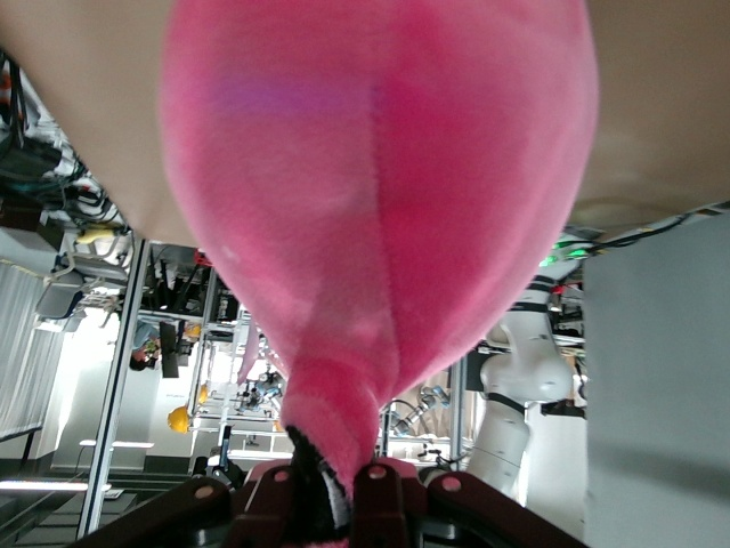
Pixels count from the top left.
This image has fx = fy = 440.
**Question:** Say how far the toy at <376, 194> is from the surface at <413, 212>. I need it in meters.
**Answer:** 0.012 m.

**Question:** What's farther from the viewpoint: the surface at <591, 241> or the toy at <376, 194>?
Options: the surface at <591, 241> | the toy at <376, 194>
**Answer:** the surface at <591, 241>

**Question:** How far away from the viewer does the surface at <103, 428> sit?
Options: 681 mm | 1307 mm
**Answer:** 1307 mm

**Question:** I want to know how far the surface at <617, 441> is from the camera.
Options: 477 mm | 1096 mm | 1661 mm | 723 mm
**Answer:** 1661 mm

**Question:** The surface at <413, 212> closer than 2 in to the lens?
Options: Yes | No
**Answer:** No

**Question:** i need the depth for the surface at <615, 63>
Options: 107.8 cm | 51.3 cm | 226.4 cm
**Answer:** 51.3 cm

